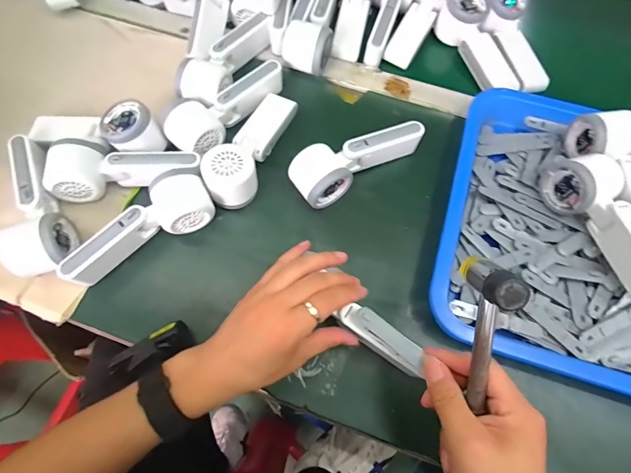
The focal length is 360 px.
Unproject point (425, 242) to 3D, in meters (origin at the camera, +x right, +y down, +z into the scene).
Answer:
(0.129, 0.008, 0.419)

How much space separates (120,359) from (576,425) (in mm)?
450

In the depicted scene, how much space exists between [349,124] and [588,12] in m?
1.180

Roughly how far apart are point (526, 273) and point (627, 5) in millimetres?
1221

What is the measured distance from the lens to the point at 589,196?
364 mm

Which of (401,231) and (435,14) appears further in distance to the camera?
(435,14)

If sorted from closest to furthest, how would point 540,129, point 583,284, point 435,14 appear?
point 583,284 → point 540,129 → point 435,14

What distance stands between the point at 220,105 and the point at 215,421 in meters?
0.780

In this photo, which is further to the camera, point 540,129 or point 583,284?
point 540,129

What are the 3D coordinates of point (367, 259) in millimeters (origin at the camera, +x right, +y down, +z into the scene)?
(60, 26, 412)

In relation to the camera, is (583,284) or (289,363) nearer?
(289,363)

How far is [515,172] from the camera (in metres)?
0.431

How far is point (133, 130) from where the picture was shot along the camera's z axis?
40.3cm

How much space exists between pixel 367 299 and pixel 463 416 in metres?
0.154

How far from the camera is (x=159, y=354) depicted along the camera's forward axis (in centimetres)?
32.6

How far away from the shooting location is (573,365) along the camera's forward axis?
35.2cm

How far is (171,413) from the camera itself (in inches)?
11.57

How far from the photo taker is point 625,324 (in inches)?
14.06

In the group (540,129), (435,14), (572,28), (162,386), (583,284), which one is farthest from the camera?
(572,28)

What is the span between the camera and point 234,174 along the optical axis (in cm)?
38.6

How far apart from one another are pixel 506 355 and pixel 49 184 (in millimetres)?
524

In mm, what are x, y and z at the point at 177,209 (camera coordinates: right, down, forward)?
(-146, -28, 376)

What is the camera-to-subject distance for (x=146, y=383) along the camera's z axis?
304mm
